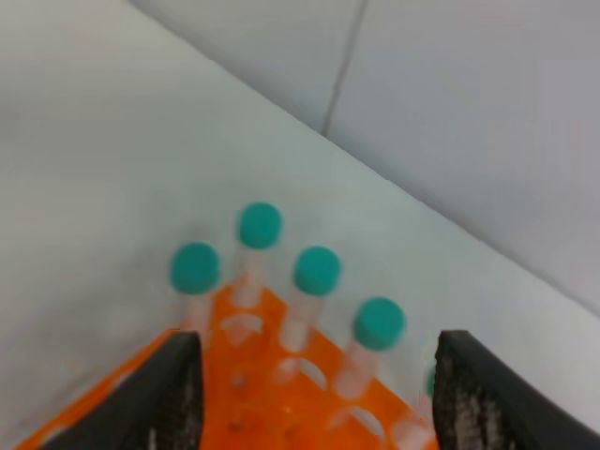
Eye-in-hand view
(1) Give the straight-line distance between the teal cap at [317, 271] and the tool tip.
Solution: ~4.7 inches
